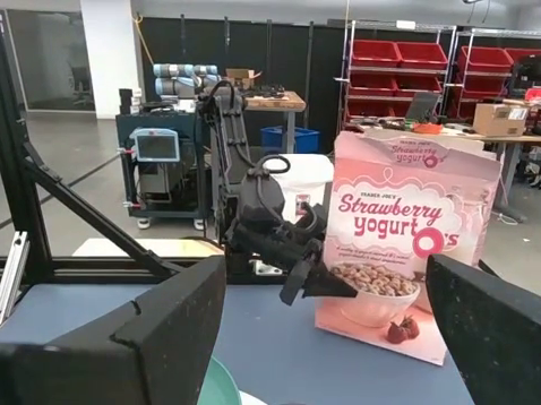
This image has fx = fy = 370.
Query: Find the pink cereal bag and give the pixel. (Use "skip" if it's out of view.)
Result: (406, 243)
